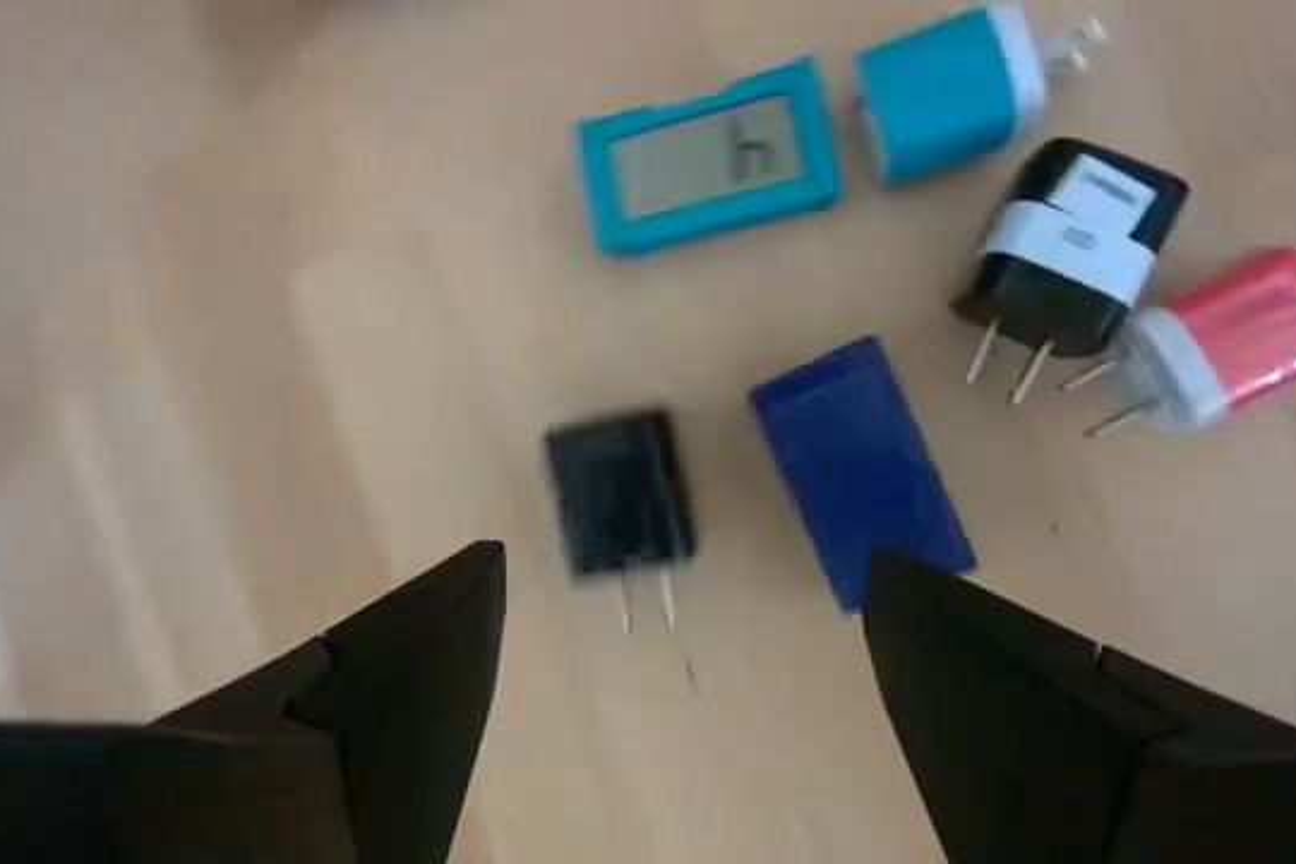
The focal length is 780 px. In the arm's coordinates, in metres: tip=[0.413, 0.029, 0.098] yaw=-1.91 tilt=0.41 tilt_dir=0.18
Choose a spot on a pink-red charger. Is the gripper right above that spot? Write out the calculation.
Pink-red charger: pixel (1242, 337)
Going straight down, the gripper lands at: (729, 510)
Error right in the picture ≈ 0.111 m
Error up in the picture ≈ 0.040 m
Picture right, in the arm's axes = (cos(yaw), sin(yaw)) = (cos(-1.91), sin(-1.91)) = (-0.333, -0.943)
Picture up, in the arm's axes = (-sin(yaw), cos(yaw)) = (0.943, -0.333)
Move = error right × picture right + error up × picture up = 0.111 × (-0.333, -0.943) + 0.040 × (0.943, -0.333) = (0.001, -0.118) m
Goal = tip + move = (0.413, 0.029) + (0.001, -0.118) = (0.414, -0.089) m
Distance to move = √(0.001² + (-0.118)²) = 0.118 m
Lined up (within 0.02 m)? 0.118 ≥ 0.02, so no
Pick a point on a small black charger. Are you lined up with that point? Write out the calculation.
Small black charger: pixel (620, 490)
Going straight down, the gripper lands at: (729, 510)
Error right in the picture ≈ -0.023 m
Error up in the picture ≈ 0.008 m
Picture right, in the arm's axes = (cos(yaw), sin(yaw)) = (cos(-1.91), sin(-1.91)) = (-0.333, -0.943)
Picture up, in the arm's axes = (-sin(yaw), cos(yaw)) = (0.943, -0.333)
Move = error right × picture right + error up × picture up = -0.023 × (-0.333, -0.943) + 0.008 × (0.943, -0.333) = (0.015, 0.019) m
Goal = tip + move = (0.413, 0.029) + (0.015, 0.019) = (0.428, 0.048) m
Distance to move = √(0.015² + 0.019²) = 0.024 m
Lined up (within 0.02 m)? 0.024 ≥ 0.02, so no
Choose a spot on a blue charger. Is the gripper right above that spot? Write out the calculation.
Blue charger: pixel (951, 90)
Going straight down, the gripper lands at: (729, 510)
Error right in the picture ≈ 0.053 m
Error up in the picture ≈ 0.097 m
Picture right, in the arm's axes = (cos(yaw), sin(yaw)) = (cos(-1.91), sin(-1.91)) = (-0.333, -0.943)
Picture up, in the arm's axes = (-sin(yaw), cos(yaw)) = (0.943, -0.333)
Move = error right × picture right + error up × picture up = 0.053 × (-0.333, -0.943) + 0.097 × (0.943, -0.333) = (0.074, -0.082) m
Goal = tip + move = (0.413, 0.029) + (0.074, -0.082) = (0.487, -0.053) m
Distance to move = √(0.074² + (-0.082)²) = 0.110 m
Lined up (within 0.02 m)? 0.110 ≥ 0.02, so no
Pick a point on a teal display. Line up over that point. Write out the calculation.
Teal display: pixel (704, 157)
Going straight down, the gripper lands at: (729, 510)
Error right in the picture ≈ -0.004 m
Error up in the picture ≈ 0.092 m
Picture right, in the arm's axes = (cos(yaw), sin(yaw)) = (cos(-1.91), sin(-1.91)) = (-0.333, -0.943)
Picture up, in the arm's axes = (-sin(yaw), cos(yaw)) = (0.943, -0.333)
Move = error right × picture right + error up × picture up = -0.004 × (-0.333, -0.943) + 0.092 × (0.943, -0.333) = (0.088, -0.027) m
Goal = tip + move = (0.413, 0.029) + (0.088, -0.027) = (0.501, 0.002) m
Distance to move = √(0.088² + (-0.027)²) = 0.092 m
Already lined up (within 0.02 m)? 0.092 ≥ 0.02, so no
